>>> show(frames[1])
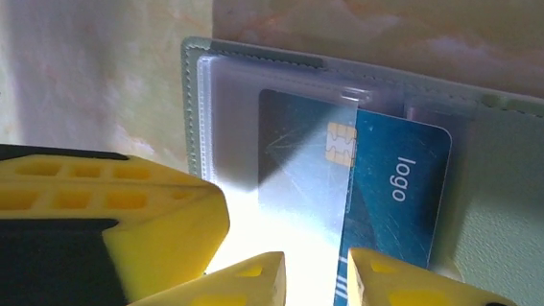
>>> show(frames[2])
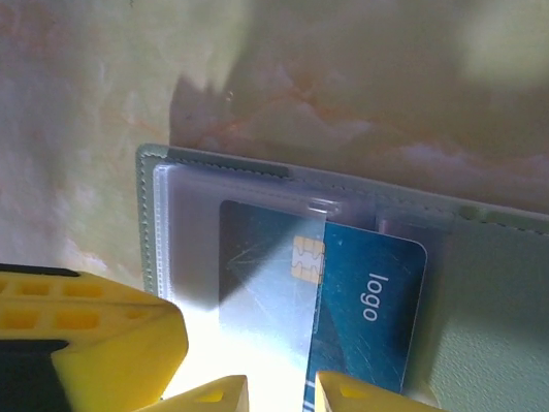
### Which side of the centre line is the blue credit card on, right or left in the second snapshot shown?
right

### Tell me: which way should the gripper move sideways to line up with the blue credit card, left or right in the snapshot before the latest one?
right

